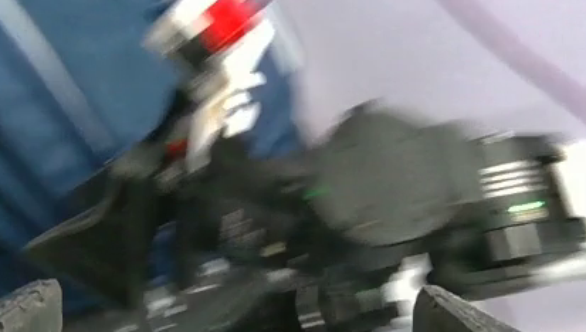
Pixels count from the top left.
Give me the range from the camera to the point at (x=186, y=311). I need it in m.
0.560 meters.

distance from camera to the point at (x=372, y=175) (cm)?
24.9 centimeters.

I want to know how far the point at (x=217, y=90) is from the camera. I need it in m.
0.284 meters.

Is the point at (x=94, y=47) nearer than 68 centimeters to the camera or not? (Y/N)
Y.

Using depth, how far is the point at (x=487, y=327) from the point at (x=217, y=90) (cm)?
19.8 centimeters.

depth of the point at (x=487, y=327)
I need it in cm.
11.1 centimeters.

